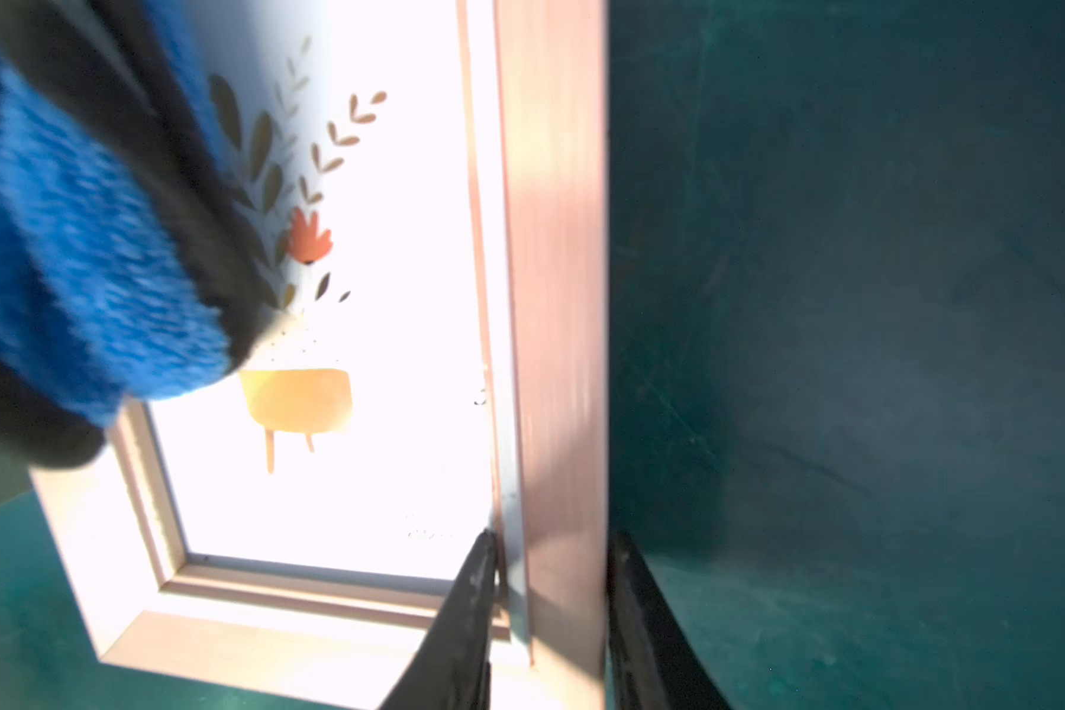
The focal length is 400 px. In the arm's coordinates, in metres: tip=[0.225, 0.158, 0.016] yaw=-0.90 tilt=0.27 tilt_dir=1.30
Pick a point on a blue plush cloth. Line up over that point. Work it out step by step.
Blue plush cloth: pixel (92, 316)
Going straight down, the gripper lands at: (538, 579)
Offset right in the picture ≈ -0.079 m
Offset up in the picture ≈ 0.060 m
Picture right, in the arm's axes = (cos(yaw), sin(yaw)) = (cos(-0.90), sin(-0.90)) = (0.622, -0.783)
Picture up, in the arm's axes = (-sin(yaw), cos(yaw)) = (0.783, 0.622)
Move = offset right × picture right + offset up × picture up = -0.079 × (0.622, -0.783) + 0.060 × (0.783, 0.622) = (-0.002, 0.099) m
New position = tip + move = (0.225, 0.158) + (-0.002, 0.099) = (0.223, 0.257) m
Length of the move = √((-0.002)² + 0.099²) = 0.099 m
Lined up before moving (within 0.02 m)? 0.099 ≥ 0.02, so no
